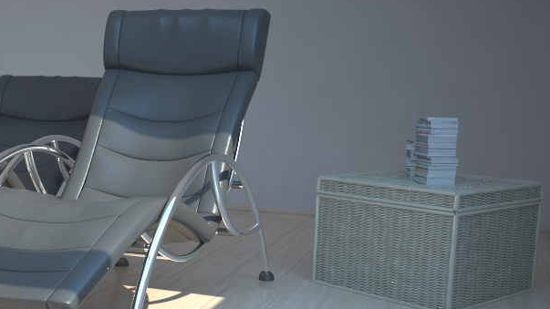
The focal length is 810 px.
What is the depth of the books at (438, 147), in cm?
356.4
